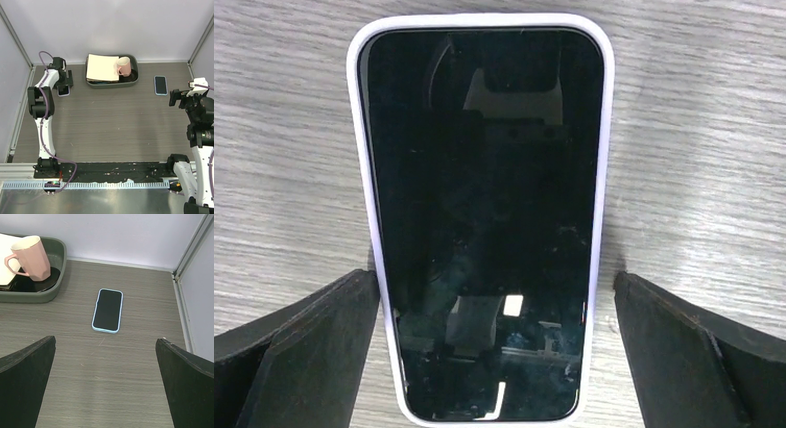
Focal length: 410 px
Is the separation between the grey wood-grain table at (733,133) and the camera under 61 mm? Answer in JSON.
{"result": false}
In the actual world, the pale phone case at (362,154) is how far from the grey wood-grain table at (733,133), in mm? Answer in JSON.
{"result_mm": 119}
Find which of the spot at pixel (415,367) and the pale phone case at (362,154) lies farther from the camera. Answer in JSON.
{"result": "spot at pixel (415,367)"}
